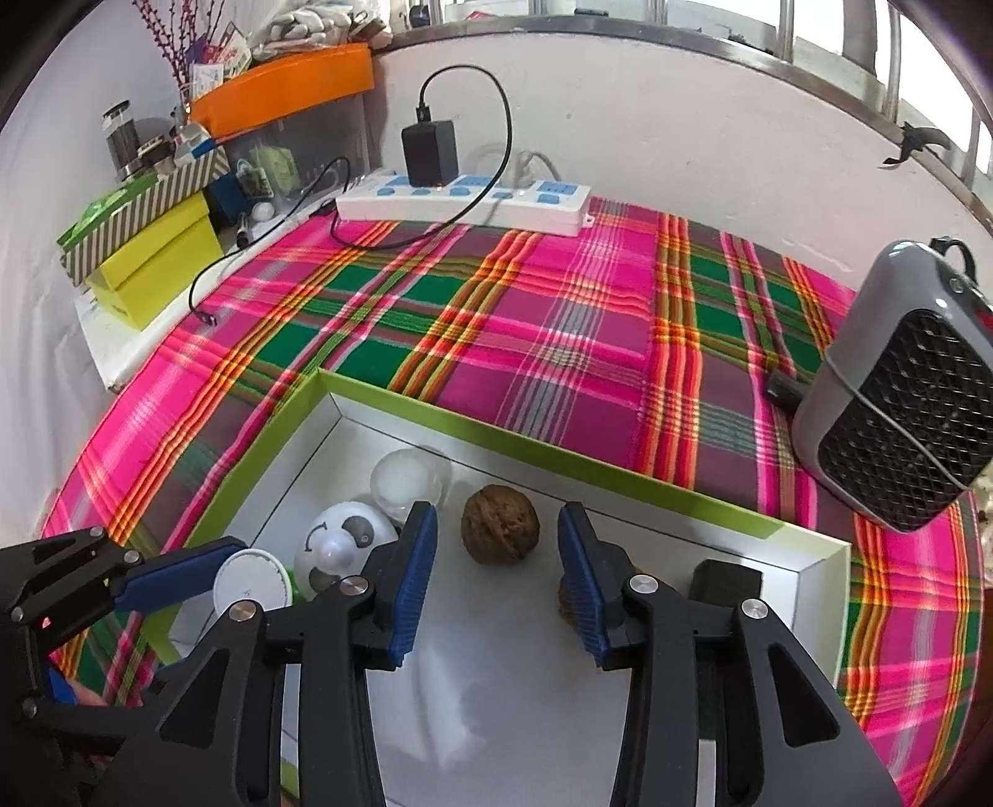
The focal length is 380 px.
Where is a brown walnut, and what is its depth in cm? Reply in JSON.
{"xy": [500, 532], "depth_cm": 12.5}
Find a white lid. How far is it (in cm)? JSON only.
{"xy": [252, 584], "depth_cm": 10.1}
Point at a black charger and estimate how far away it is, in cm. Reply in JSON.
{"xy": [431, 153], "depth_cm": 28.6}
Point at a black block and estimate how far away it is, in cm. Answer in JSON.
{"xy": [727, 581], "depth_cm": 10.6}
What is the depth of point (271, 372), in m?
0.21
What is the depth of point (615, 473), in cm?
12.3
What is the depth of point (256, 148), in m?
0.32
